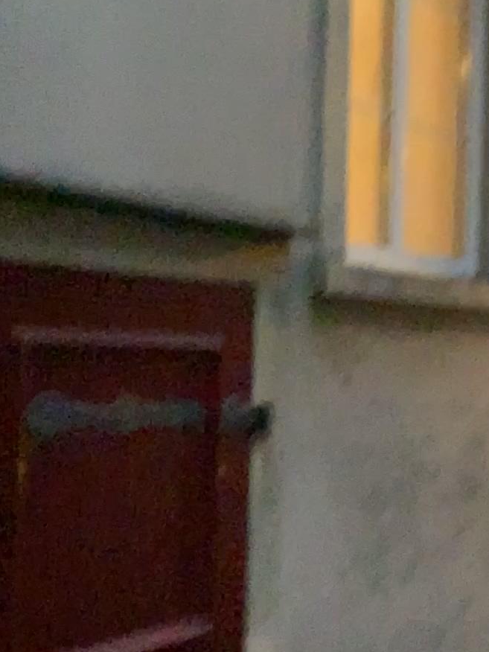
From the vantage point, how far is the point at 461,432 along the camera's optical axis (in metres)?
4.14

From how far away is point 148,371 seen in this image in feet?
9.51

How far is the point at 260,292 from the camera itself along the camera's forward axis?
3.36 m

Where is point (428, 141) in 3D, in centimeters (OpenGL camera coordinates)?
(71, 71, -456)

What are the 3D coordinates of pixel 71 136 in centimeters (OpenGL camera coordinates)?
(-39, 42, -267)

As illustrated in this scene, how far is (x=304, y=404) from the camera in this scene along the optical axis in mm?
3550

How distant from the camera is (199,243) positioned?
3.01m

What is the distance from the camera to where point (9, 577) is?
2589 millimetres

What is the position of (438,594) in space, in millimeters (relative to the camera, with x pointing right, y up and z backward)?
(668, -922, -4056)

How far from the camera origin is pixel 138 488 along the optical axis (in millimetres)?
2919

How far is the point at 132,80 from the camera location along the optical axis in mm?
2834

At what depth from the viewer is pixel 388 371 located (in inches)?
152
